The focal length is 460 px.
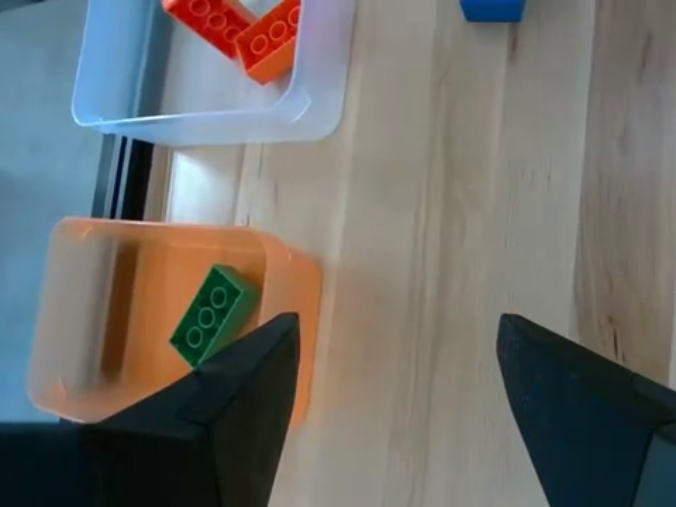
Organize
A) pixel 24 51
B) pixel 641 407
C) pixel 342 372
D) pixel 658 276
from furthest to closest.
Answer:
1. pixel 24 51
2. pixel 342 372
3. pixel 658 276
4. pixel 641 407

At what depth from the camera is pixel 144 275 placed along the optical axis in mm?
358

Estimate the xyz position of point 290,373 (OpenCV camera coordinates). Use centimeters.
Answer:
(-1.0, 2.5, 9.6)

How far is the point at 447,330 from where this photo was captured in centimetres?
24.6

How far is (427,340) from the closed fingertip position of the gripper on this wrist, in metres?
0.149

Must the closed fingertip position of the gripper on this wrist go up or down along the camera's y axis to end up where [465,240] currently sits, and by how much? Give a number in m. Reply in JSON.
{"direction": "up", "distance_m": 0.027}

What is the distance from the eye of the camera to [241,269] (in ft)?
1.038

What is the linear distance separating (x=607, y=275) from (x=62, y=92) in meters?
2.224

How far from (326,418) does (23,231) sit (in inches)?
83.35

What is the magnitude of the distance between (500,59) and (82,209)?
186.1 cm

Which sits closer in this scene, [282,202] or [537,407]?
[537,407]

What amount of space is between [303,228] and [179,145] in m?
0.136

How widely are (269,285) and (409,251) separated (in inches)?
3.27

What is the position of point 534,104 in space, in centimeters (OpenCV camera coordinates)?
(10.5, -7.9, 23.7)

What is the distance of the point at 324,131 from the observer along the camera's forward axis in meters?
0.290

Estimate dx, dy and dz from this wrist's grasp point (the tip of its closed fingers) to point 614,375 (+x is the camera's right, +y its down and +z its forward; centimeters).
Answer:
(2.9, 0.0, -3.6)

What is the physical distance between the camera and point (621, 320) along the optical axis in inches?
8.14

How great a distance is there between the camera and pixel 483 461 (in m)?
0.229

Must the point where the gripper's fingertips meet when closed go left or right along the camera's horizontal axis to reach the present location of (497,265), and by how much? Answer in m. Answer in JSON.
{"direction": "right", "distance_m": 0.068}

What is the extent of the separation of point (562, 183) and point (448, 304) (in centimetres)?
8.6

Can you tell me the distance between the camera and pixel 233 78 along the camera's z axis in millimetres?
341

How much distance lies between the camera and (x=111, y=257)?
34.1 cm

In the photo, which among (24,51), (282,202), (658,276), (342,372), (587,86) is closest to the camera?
(658,276)

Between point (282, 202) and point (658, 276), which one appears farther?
point (282, 202)

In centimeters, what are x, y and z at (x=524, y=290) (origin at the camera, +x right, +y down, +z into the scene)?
(9.6, 1.9, 22.9)

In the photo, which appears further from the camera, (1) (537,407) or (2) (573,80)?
(2) (573,80)

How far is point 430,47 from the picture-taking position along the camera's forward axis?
0.270 meters
